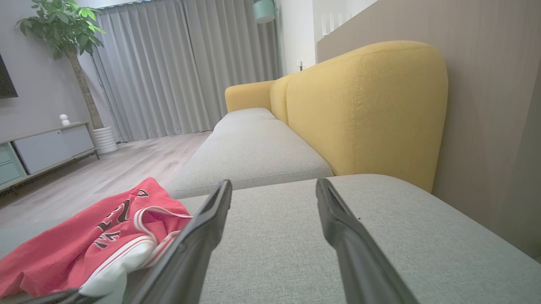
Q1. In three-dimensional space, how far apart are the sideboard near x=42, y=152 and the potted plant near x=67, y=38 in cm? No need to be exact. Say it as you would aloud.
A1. One hundred sixty-three centimetres.

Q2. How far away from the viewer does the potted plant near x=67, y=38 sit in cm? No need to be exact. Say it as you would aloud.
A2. Two hundred forty-seven centimetres.

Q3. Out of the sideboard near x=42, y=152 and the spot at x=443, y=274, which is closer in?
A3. The spot at x=443, y=274.

